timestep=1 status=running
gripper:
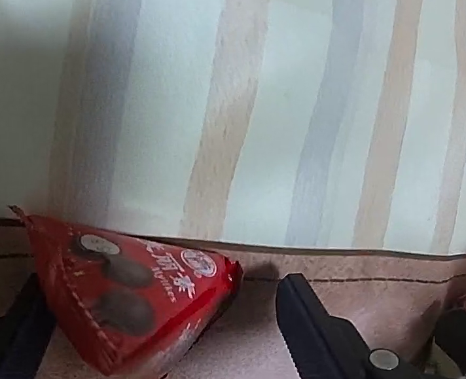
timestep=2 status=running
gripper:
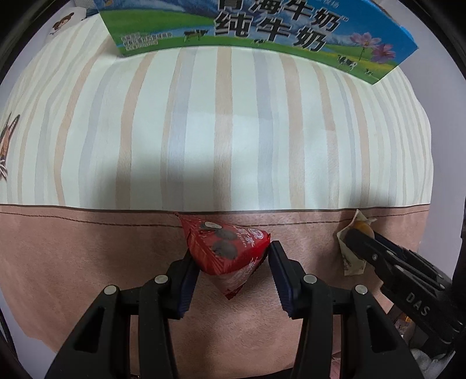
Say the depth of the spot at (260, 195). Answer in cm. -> The spot at (260, 195) sits about 14.6 centimetres away.
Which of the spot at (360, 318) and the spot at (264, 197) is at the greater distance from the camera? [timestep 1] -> My answer is the spot at (360, 318).
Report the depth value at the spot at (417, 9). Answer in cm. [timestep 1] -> Depth: 14.6 centimetres.
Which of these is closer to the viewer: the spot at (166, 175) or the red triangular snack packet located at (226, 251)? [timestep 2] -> I'd say the red triangular snack packet located at (226, 251).
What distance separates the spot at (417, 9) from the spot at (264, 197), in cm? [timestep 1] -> Somewhere around 10.5 centimetres.
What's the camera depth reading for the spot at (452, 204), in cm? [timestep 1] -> I'd estimate 16.9 centimetres.
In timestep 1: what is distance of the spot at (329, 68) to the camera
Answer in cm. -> The depth is 13.3 centimetres.
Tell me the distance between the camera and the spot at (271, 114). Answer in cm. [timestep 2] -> 14.5 centimetres, roughly.
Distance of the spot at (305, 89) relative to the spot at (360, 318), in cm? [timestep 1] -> My estimate is 9.1 centimetres.
